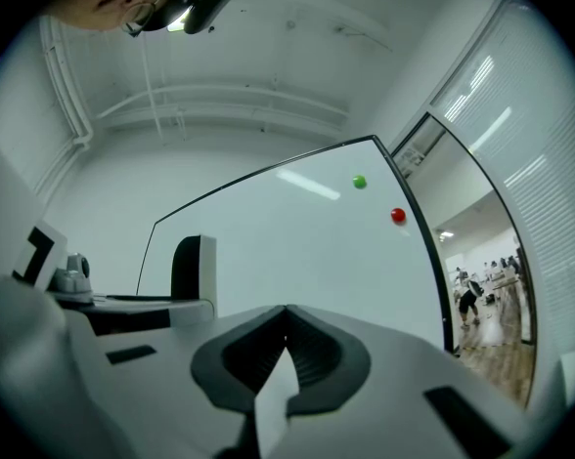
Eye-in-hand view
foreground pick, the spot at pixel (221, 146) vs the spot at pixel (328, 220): the spot at pixel (328, 220)
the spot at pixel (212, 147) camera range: 5 ft
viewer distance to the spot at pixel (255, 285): 1 ft
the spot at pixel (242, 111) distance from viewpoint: 5 ft
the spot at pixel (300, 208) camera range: 1 ft
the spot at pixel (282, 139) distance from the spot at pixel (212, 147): 3 ft
